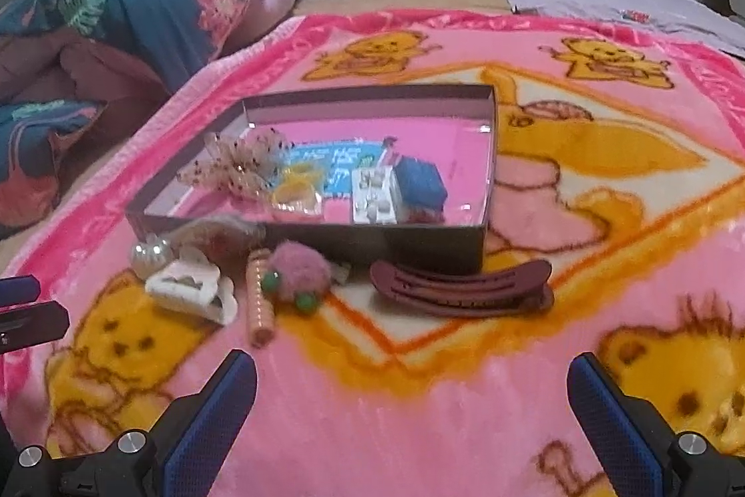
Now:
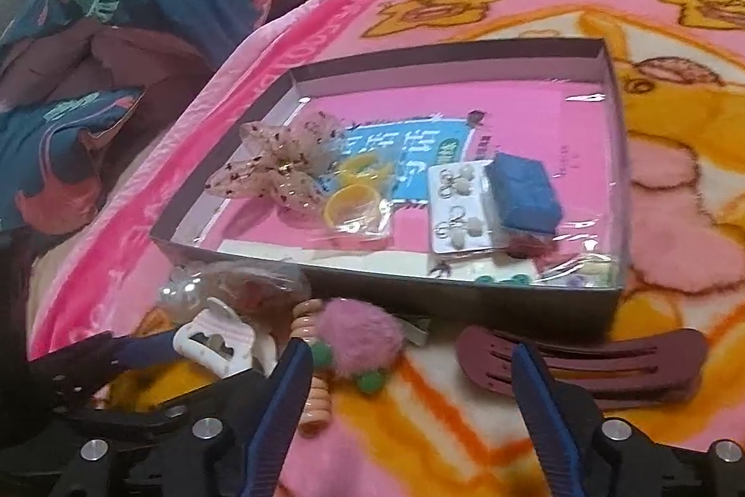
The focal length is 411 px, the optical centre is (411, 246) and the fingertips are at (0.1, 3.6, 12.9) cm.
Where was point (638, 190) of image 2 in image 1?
[509, 189]
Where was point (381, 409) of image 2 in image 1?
[314, 323]
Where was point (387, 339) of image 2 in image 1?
[321, 269]
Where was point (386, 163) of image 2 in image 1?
[319, 169]
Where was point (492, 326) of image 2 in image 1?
[395, 262]
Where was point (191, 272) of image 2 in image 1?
[161, 237]
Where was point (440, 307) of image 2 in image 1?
[359, 255]
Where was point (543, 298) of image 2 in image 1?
[430, 237]
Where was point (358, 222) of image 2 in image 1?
[298, 203]
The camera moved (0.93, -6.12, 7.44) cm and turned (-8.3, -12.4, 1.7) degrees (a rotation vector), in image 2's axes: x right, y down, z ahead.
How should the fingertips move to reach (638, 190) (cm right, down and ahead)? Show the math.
In image 1: (509, 189)
Lens distortion: too large to triangulate
Depth ~ 21.6 cm
Right of the camera ~ 13.6 cm
Down from the camera ~ -3.3 cm
From the fingertips = (right, down, depth) - fingertips = (13.6, -3.3, 21.6) - (0.1, 3.6, 12.9) = (13.5, -6.9, 8.7) cm
Between the fingers? no
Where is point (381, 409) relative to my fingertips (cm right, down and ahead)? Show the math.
In image 1: (314, 323)
Lens distortion: small
With the camera's turn undone = (314, 323) rotated by (8.3, 12.4, -1.7) degrees = (407, 263)
Shift in y = 263 - 409 = -146 px
Pixels from centre = 263 - 246 = 17 px
Depth = (focal length * move down - pixels from centre * move ahead) / shift = (411 * (-6.12) - 17 * 7.44) / (-146) = (-2515.32 - 126.48) / (-146) = -2641.8 / (-146) = 18.1 cm
Right of the camera ~ -1.4 cm
Down from the camera ~ 7.7 cm
From the fingertips = (right, down, depth) - fingertips = (-1.4, 7.7, 18.1) - (0.1, 3.6, 12.9) = (-1.5, 4.1, 5.2) cm
Between the fingers? no
